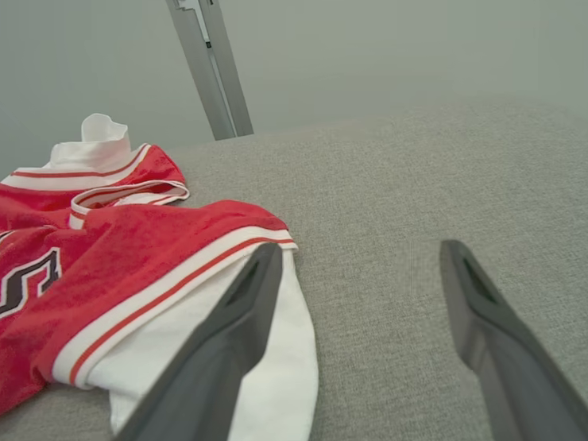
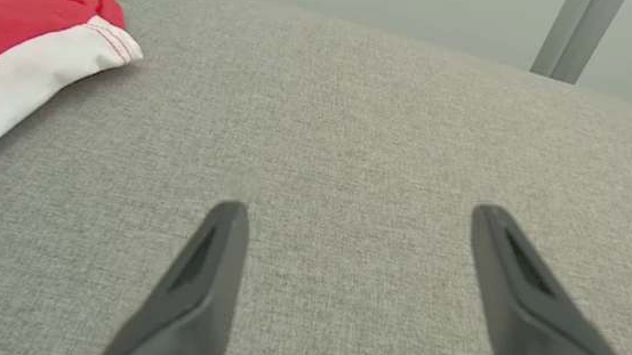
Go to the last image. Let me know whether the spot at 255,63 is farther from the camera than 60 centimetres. no
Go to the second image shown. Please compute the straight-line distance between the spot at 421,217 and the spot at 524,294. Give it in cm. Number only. 17.8
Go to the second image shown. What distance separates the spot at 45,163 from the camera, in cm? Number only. 23.2
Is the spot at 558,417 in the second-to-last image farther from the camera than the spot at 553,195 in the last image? no
